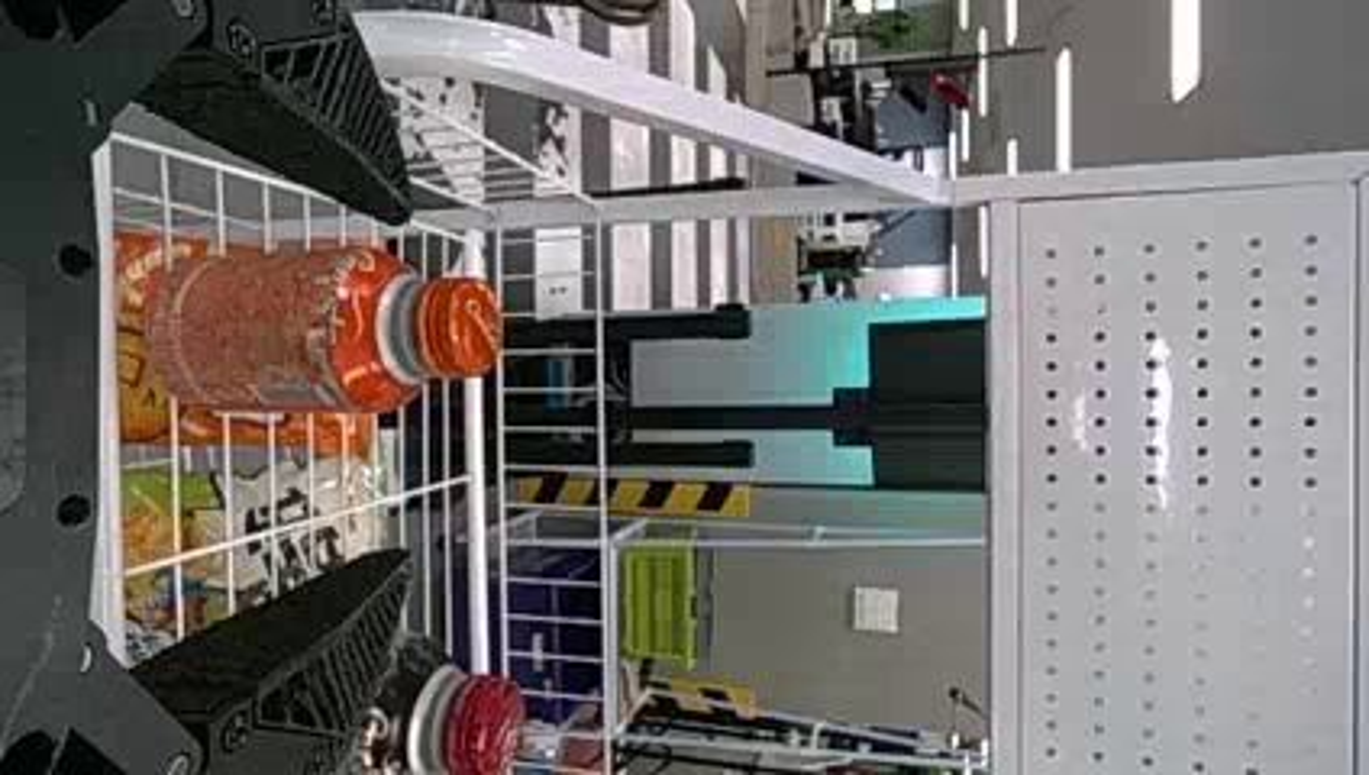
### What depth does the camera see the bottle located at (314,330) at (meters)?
0.248

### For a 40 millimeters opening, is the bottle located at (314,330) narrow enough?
No

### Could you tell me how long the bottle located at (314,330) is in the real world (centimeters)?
13.7

